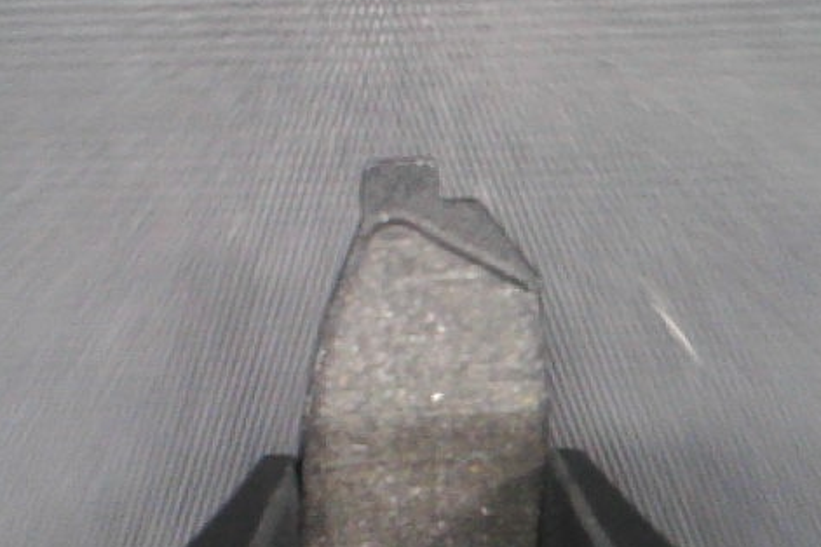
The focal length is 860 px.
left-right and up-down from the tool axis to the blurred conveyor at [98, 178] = 5.8 cm to the left, then 3.5 cm up
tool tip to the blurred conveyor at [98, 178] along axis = 5.2 cm
